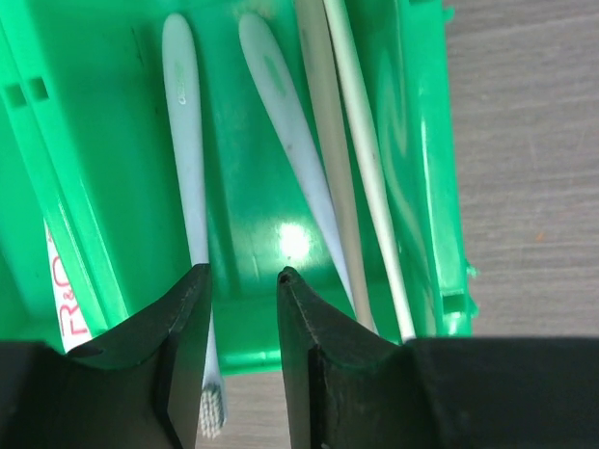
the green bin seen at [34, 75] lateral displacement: left: 2.5 in
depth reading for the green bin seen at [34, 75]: 5.0 in
